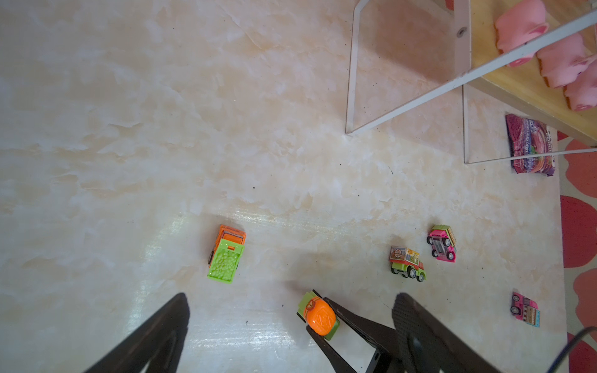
**What is the depth value of the dump truck at column 225, row 255?**
21.2 cm.

**For this image, determine the depth of the point at column 404, row 315.**
8.9 cm.

**nearer the camera? the point at column 190, row 83 or the point at column 396, row 54**
The point at column 190, row 83.

